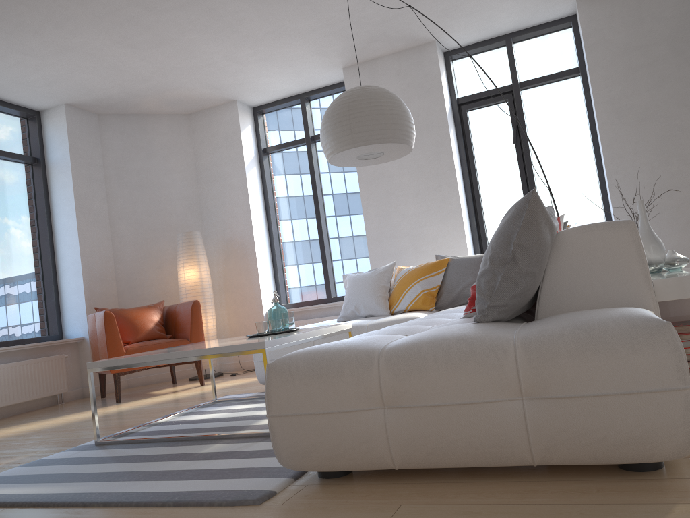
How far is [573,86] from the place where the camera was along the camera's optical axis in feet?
19.1

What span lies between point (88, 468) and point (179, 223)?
444cm

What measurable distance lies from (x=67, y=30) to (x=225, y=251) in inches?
109

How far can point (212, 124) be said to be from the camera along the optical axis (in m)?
6.83

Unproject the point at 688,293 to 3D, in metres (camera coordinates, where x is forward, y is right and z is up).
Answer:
(2.09, 1.20, -0.12)

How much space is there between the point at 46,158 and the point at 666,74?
19.7ft

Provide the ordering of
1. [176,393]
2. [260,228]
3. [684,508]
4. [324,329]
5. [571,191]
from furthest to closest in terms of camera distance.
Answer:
[260,228] > [571,191] > [176,393] > [324,329] > [684,508]

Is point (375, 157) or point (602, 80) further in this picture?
point (602, 80)

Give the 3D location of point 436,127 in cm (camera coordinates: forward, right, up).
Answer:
(585, 89, 129)

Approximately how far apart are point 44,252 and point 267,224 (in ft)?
7.73

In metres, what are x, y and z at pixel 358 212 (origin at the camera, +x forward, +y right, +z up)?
(6.64, 0.15, 0.51)

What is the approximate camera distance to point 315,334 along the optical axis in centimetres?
326

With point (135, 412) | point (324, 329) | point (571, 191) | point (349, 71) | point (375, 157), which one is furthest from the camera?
point (349, 71)

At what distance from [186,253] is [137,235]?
723 mm

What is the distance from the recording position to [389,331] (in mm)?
2424

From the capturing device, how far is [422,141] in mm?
5898

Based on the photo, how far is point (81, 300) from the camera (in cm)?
601

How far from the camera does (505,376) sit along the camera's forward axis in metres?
1.68

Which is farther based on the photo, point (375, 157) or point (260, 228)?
point (260, 228)

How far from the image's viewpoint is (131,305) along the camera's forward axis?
646 centimetres

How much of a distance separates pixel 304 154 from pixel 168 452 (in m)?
4.69

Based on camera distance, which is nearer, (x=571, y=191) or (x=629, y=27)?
(x=629, y=27)

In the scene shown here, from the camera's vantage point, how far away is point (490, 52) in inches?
241
